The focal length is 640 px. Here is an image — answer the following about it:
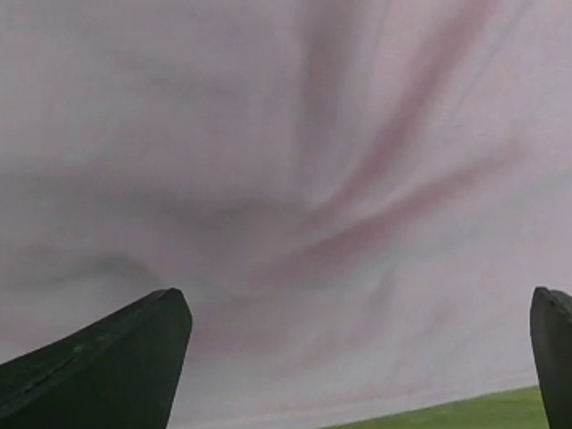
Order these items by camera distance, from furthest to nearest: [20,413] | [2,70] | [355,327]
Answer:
[355,327] > [2,70] > [20,413]

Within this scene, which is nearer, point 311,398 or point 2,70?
point 2,70

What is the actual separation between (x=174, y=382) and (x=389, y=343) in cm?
8.2

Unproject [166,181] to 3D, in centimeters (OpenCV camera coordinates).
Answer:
(-3.0, -0.8, 16.9)

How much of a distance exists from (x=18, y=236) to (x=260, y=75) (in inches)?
2.78

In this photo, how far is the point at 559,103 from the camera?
0.191 meters

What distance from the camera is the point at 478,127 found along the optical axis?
18.6 cm

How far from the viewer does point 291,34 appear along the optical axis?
0.164 meters

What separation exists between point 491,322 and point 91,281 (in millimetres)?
130

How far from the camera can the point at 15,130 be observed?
0.511ft

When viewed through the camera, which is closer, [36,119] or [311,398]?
[36,119]

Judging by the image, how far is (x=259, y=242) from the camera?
181 millimetres

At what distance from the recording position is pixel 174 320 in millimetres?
150

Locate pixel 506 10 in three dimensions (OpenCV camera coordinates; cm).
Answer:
(6.3, -5.8, 17.6)

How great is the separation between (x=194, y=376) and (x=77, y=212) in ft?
0.193

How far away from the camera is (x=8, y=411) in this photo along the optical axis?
3.42 inches

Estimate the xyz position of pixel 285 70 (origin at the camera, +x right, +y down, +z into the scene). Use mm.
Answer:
(0, -37, 166)

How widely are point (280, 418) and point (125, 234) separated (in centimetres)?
7.8

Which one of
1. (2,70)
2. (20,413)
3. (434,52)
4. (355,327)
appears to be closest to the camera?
(20,413)

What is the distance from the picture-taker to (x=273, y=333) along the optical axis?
192 millimetres

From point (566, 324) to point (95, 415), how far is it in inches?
3.45

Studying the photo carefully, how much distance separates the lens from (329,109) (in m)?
0.173

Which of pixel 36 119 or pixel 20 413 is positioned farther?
pixel 36 119
